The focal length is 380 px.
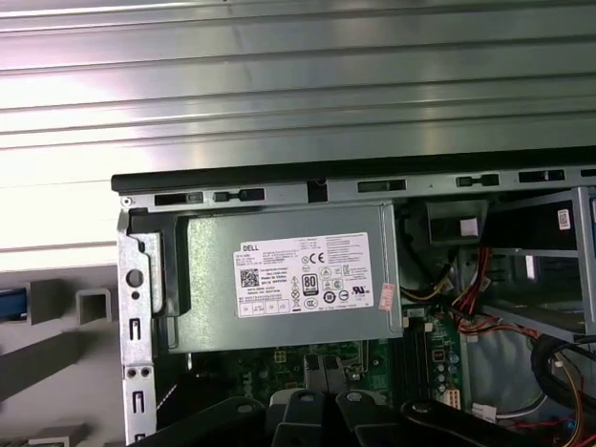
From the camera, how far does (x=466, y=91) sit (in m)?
0.388

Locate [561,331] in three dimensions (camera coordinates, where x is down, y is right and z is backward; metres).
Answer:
(0.068, 0.165, -0.234)

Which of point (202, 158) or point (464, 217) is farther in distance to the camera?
point (202, 158)

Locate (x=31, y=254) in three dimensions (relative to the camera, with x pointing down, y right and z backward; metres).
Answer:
(0.031, -0.265, -0.370)

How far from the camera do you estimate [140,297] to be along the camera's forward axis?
19.9 centimetres

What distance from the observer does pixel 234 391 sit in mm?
346

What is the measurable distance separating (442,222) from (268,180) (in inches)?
4.12

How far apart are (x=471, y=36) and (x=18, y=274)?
1.694ft

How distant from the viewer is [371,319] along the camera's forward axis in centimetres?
21.5

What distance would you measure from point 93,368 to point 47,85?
0.939 ft

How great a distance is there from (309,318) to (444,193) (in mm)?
103

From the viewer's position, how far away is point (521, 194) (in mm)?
279

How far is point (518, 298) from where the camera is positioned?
1.165 feet

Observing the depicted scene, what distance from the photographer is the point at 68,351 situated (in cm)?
34.4

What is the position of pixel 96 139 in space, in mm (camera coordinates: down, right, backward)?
(-84, -203, -378)

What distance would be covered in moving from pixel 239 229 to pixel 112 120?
0.249 metres

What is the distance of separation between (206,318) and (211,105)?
245mm

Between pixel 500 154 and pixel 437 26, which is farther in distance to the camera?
pixel 437 26

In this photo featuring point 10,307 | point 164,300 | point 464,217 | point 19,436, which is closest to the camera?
point 164,300

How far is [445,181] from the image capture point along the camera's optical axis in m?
0.210

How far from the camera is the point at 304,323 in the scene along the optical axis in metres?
0.214

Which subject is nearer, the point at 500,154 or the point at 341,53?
the point at 500,154

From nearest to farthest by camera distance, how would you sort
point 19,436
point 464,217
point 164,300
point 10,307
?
point 164,300 < point 464,217 < point 10,307 < point 19,436
